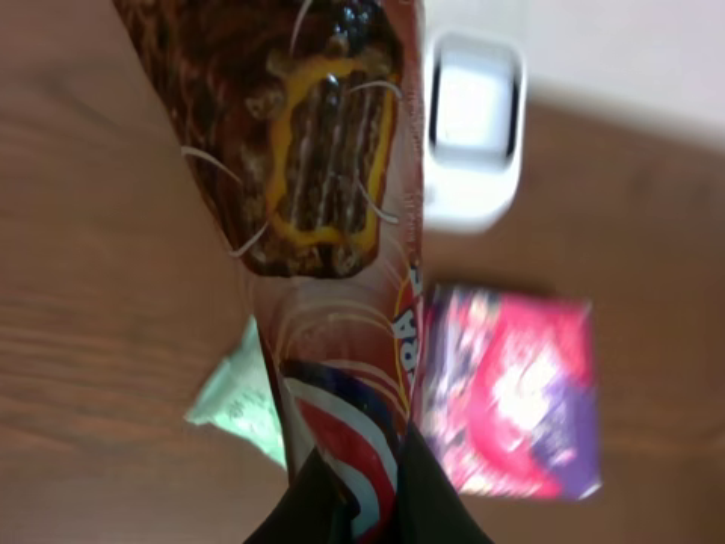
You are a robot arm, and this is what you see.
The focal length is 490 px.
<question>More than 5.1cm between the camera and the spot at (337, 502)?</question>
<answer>yes</answer>
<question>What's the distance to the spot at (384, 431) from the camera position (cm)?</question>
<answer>7.3cm</answer>
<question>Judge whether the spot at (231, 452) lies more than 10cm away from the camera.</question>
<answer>yes</answer>
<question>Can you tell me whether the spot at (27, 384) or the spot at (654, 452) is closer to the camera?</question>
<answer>the spot at (27, 384)</answer>
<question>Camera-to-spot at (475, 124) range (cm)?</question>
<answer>36.0cm</answer>
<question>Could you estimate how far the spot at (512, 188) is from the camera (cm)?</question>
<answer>36.8cm</answer>
